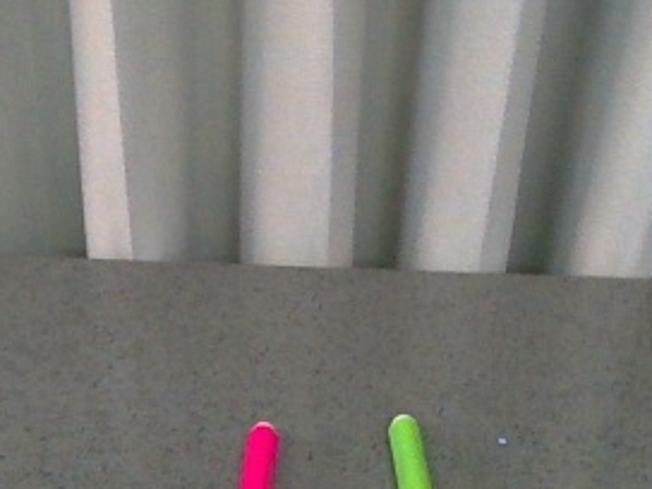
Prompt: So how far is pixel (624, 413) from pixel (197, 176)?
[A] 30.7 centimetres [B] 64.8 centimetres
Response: A

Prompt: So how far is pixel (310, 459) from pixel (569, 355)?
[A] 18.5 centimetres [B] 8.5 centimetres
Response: A

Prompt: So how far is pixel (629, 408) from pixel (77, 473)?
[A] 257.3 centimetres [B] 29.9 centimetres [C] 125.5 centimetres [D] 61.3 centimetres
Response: B

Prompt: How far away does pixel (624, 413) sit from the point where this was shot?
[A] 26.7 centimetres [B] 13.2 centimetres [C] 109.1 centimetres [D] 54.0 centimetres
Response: D

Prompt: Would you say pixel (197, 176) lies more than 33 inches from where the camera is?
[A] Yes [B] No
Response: B

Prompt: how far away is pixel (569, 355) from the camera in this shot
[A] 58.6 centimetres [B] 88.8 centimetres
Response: A

